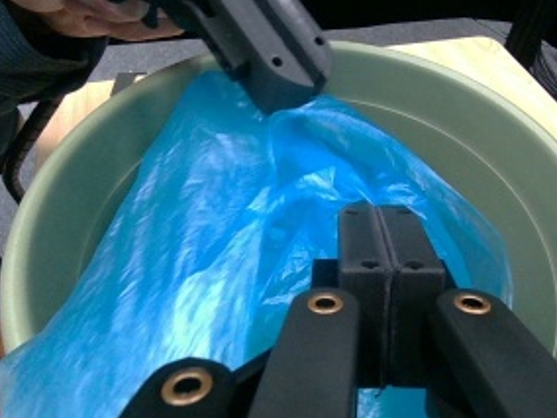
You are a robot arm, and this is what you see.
Compared with the surface at (336, 61), is the surface at (418, 250) farther from the camera?
no
Tell me the distance from the viewpoint to the surface at (91, 140). I need it in inches. Use a full sentence.
Looking through the camera, the surface at (91, 140) is about 7.2 inches away.
Quick one: depth of the surface at (255, 38) (inches)? Use a full sentence.
Relative to the camera, the surface at (255, 38) sits at a depth of 5.0 inches.
I need to know: is the surface at (191, 73) nearer the camera than the surface at (550, 75) is?
yes
How far back from the lens is the surface at (342, 59) (inches)? Use a full sentence.
The distance from the camera to the surface at (342, 59) is 8.8 inches.
